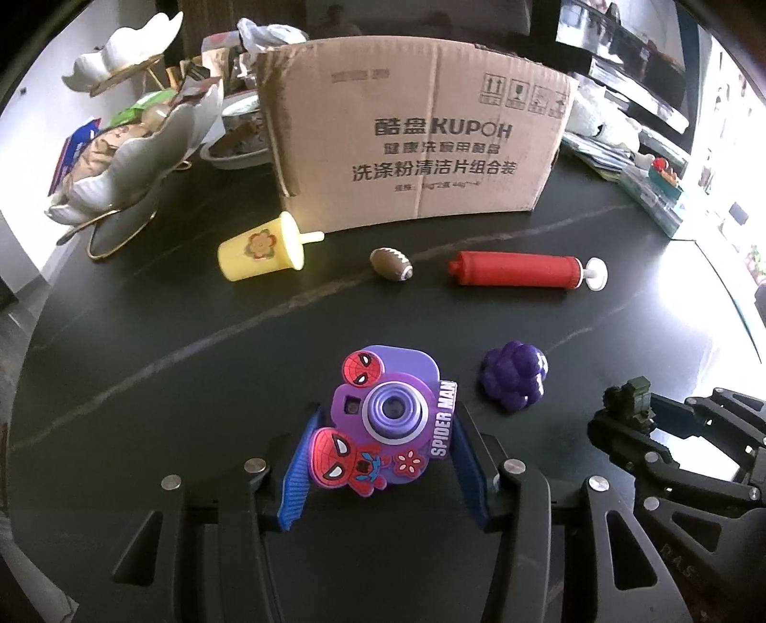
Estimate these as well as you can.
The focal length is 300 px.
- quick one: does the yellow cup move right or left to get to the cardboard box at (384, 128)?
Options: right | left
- right
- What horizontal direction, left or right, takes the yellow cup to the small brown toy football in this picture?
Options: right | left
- right
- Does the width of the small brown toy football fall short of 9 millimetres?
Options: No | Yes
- No
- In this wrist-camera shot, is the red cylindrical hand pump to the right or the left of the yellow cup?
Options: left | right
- right
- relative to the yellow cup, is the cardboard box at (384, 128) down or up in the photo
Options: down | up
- up
